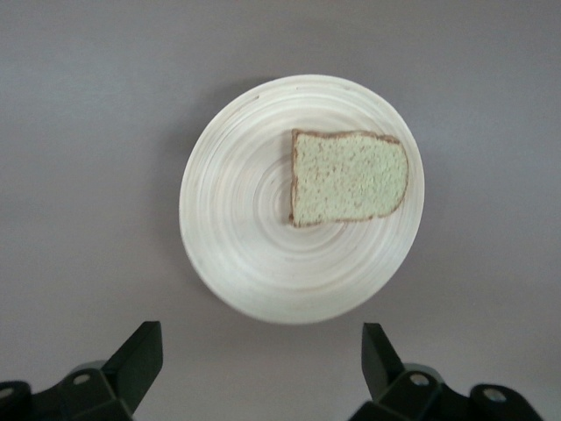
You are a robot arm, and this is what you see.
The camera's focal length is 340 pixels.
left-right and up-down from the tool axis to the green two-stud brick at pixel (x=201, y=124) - Not found
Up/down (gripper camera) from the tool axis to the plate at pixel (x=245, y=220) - Up
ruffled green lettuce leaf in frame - No
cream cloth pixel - Can't see any cream cloth
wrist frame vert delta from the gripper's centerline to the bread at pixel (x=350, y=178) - Up: 8.3 cm
